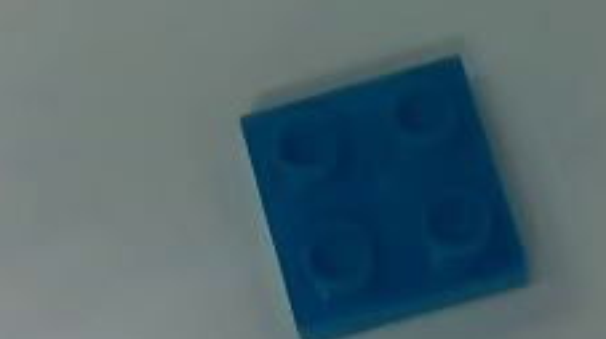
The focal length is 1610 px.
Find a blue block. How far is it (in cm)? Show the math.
Pixel: (375, 172)
Edge pixels: (352, 87), (417, 313)
Size in pixels = √((417 - 352)² + (313 - 87)²) = 235 px
Real size ≈ 3.2 cm
Depth = focal length × real size / size in pixels = 1610 × 3.2 / 235 = 21.9 cm
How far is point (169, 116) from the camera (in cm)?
22.8
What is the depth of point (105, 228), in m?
0.223
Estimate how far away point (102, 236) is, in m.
0.223
